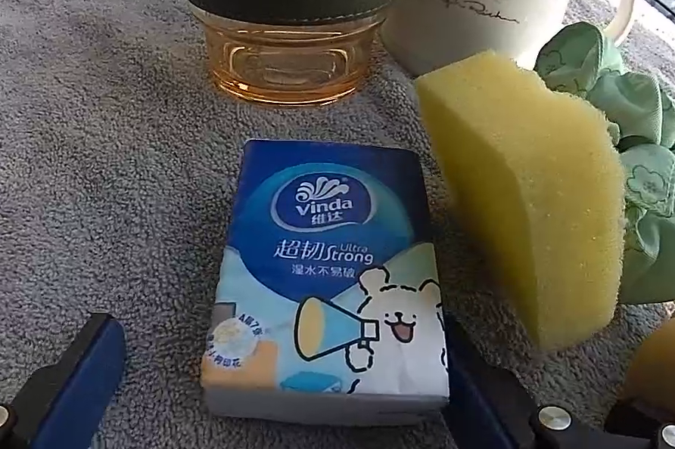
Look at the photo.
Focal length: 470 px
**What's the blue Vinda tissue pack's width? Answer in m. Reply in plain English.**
It's about 0.049 m across.

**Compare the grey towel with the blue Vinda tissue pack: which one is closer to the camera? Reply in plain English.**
the blue Vinda tissue pack

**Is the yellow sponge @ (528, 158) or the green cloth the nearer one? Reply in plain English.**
The yellow sponge is closer.

